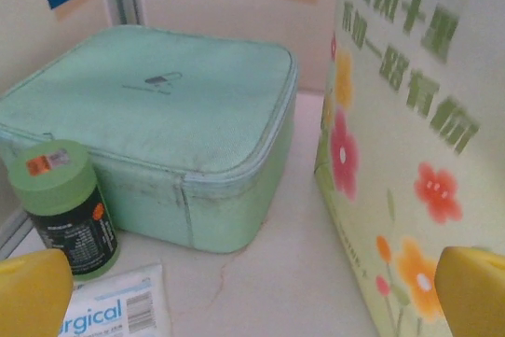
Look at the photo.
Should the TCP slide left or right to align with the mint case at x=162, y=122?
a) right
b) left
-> b
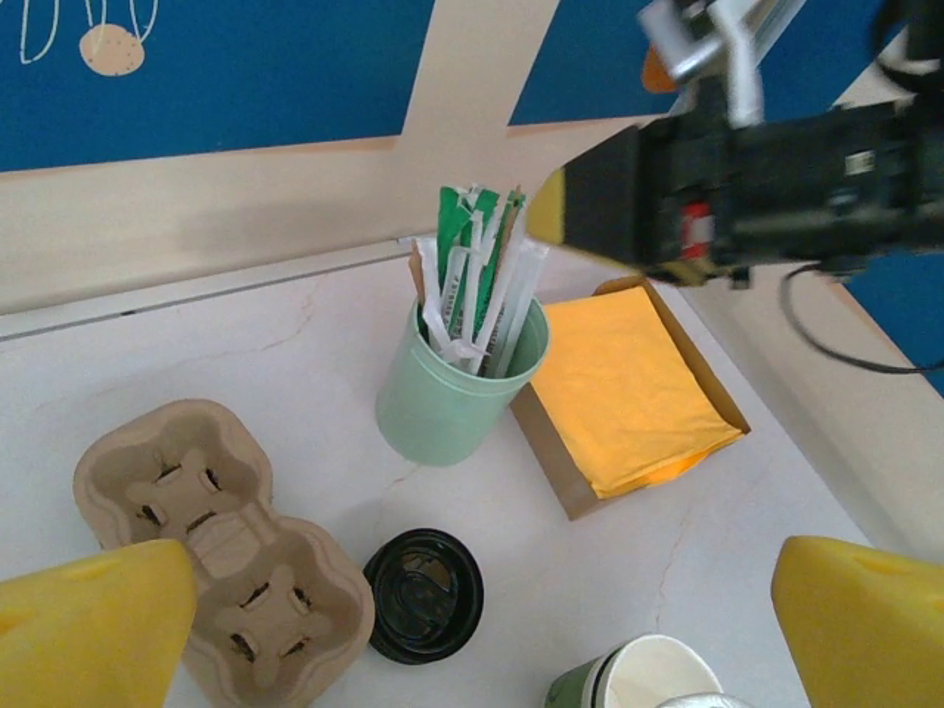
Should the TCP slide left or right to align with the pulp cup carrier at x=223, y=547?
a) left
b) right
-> a
